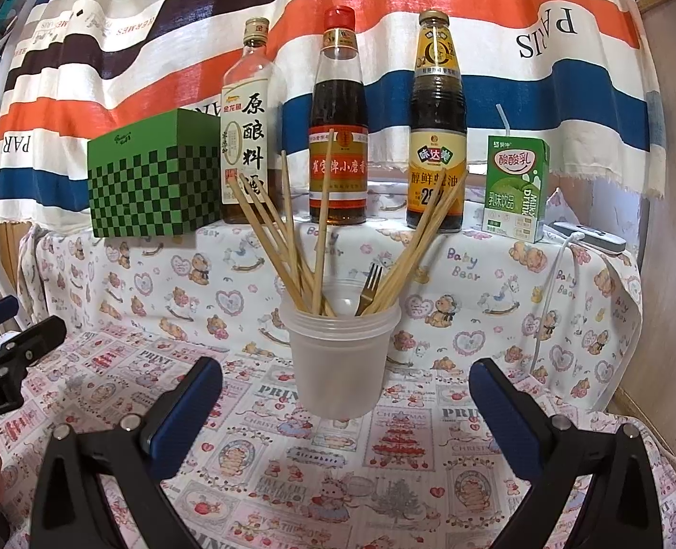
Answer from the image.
depth reading for the translucent plastic cup at x=341, y=363 = 0.208 m.
the surface at x=503, y=89 depth value = 0.248 m.
less depth (the counter at x=420, y=487 vs the green drink carton at x=516, y=189) = The counter.
the surface at x=429, y=111 vs the surface at x=585, y=385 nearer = The surface at x=429, y=111.
depth to the fork at x=369, y=287 = 0.252 m.
the surface at x=450, y=113 z-depth = 0.231 m.
range the counter at x=420, y=487 to the green drink carton at x=516, y=189 = 0.283 m.
line length the translucent plastic cup at x=341, y=363 to the fork at x=369, y=287 = 0.074 m.
